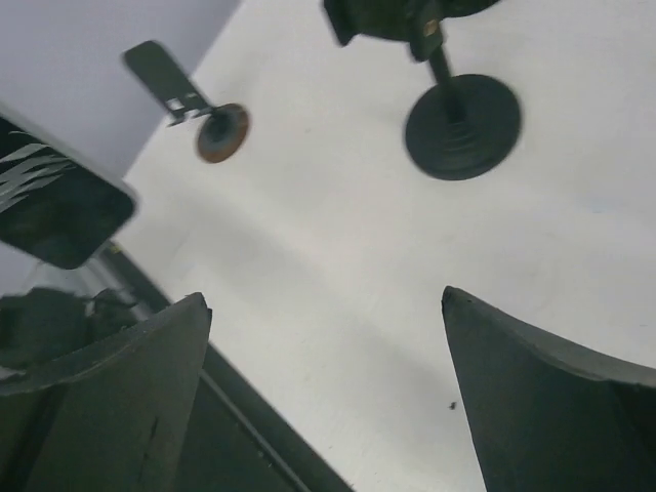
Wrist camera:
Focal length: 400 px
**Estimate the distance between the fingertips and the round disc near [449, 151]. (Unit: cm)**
27.7

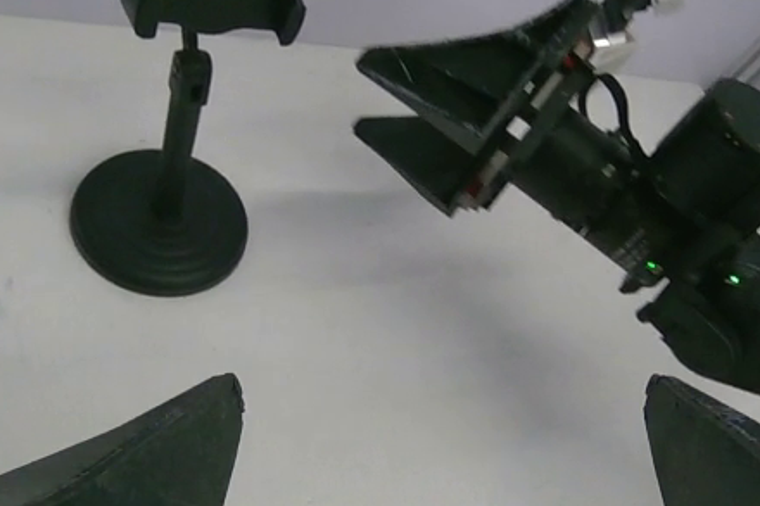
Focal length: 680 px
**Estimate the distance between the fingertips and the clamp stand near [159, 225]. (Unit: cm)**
35.7

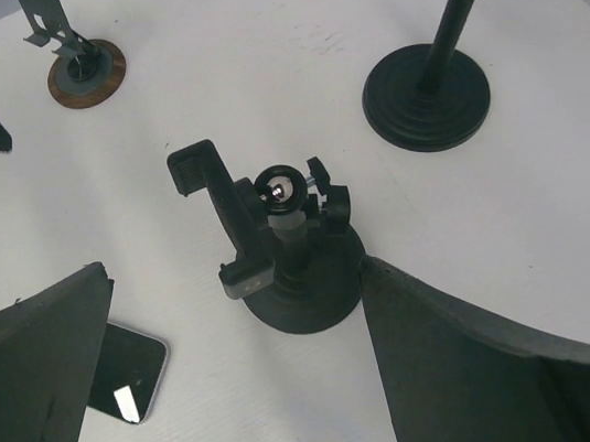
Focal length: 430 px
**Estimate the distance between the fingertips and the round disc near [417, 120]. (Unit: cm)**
30.7

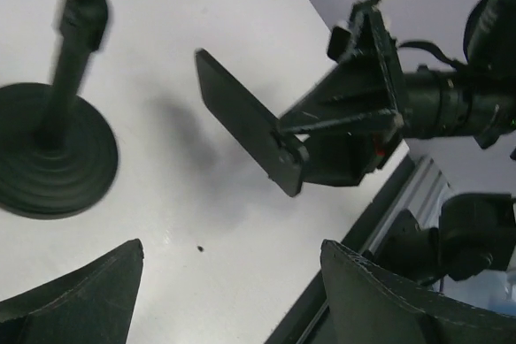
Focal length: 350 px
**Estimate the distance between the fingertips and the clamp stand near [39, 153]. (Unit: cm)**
18.6

